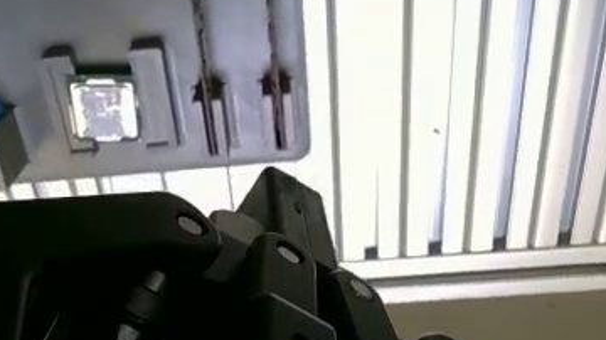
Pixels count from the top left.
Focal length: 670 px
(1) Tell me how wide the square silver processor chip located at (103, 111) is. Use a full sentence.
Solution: The breadth of the square silver processor chip located at (103, 111) is about 3.5 centimetres.
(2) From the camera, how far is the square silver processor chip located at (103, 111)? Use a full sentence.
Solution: Relative to the camera, the square silver processor chip located at (103, 111) sits at a depth of 35.1 centimetres.
